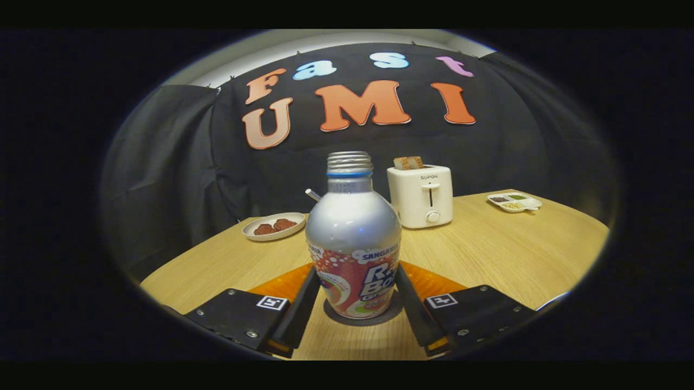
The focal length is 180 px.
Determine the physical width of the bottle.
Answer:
59 millimeters
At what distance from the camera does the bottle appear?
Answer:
96 millimeters
